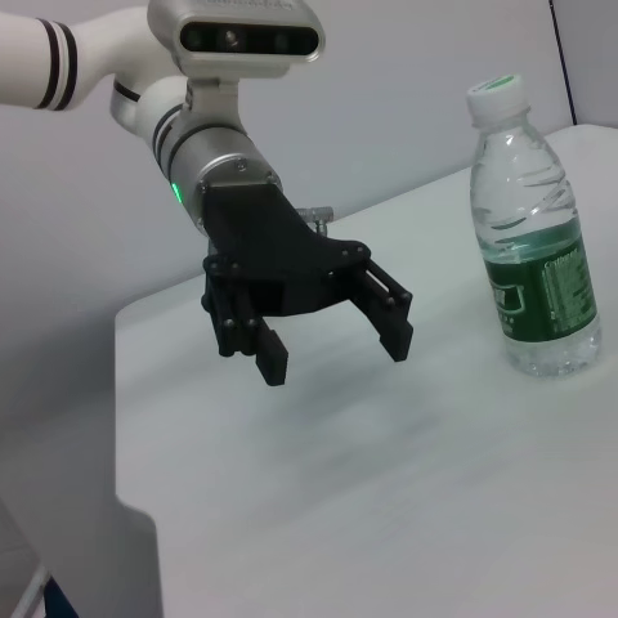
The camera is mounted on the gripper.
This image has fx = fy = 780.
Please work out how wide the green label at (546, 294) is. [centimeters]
6 cm

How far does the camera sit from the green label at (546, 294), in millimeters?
453 mm

